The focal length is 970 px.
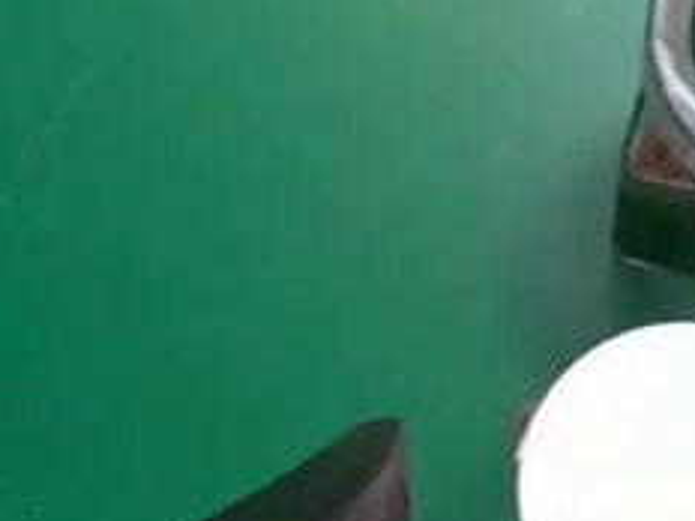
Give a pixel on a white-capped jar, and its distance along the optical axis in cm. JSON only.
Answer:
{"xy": [684, 495], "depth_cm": 12.0}

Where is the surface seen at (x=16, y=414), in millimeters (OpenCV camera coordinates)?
(-76, 37, 256)

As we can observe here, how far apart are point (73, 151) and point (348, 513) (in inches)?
7.63

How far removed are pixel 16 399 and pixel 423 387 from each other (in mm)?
98

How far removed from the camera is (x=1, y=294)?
26.2cm

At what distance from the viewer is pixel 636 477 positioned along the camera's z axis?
12.2 centimetres

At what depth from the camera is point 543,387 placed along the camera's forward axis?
227 millimetres

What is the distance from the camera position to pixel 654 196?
0.16 m

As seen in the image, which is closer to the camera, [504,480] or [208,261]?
[504,480]

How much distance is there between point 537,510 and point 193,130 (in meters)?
0.16

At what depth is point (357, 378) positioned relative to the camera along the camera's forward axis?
238 mm

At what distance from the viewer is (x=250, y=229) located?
25.0cm

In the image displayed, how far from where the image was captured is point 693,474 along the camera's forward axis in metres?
0.12

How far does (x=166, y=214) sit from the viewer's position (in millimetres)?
256

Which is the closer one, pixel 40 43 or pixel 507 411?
pixel 507 411

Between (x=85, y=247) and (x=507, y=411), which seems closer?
(x=507, y=411)

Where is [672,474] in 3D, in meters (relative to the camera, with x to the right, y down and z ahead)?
(0.042, 0.028, 0.121)

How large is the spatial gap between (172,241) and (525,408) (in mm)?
96
